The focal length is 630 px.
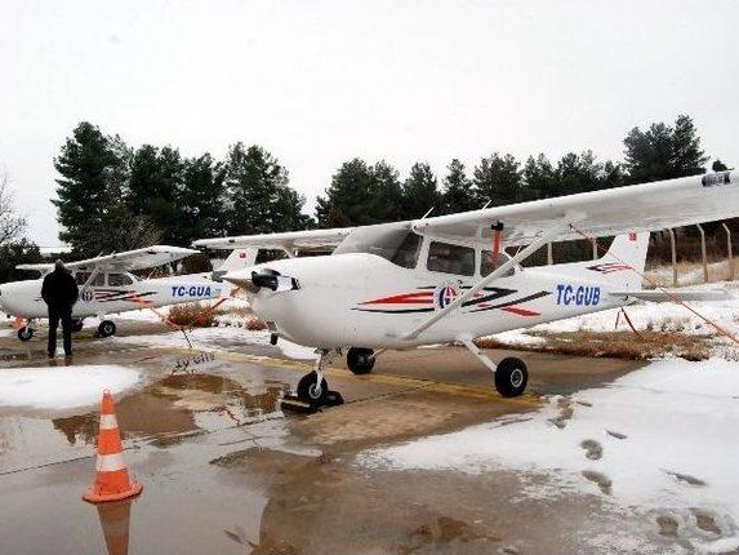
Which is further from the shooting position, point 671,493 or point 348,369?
point 348,369

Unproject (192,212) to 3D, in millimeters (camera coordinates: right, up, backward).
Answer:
(-14211, 5240, -50758)

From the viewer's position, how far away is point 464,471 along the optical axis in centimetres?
460

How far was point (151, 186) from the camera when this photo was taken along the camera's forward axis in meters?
47.3

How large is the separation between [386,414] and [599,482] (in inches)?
103

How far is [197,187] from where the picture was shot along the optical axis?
164 feet

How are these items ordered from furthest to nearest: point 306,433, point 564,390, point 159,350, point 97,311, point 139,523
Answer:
point 97,311 > point 159,350 > point 564,390 > point 306,433 > point 139,523

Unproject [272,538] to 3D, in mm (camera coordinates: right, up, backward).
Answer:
(-543, -1466, -3536)

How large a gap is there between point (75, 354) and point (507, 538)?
432 inches

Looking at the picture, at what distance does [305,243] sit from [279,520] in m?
7.15

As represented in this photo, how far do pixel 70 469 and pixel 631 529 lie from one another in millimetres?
4089

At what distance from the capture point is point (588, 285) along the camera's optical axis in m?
9.52

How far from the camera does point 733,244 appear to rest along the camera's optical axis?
35.7 metres

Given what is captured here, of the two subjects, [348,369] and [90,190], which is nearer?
[348,369]

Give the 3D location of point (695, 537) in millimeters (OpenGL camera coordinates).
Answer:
(1772, -1411, -3394)

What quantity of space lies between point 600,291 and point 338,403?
4.89 meters

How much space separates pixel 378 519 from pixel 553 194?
48.3m

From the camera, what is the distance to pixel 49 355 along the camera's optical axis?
1191 centimetres

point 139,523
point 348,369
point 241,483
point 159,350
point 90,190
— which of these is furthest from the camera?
point 90,190

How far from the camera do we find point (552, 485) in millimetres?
4236

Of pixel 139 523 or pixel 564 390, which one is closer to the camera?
pixel 139 523

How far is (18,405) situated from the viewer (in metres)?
7.40

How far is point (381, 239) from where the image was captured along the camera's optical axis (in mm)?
7335
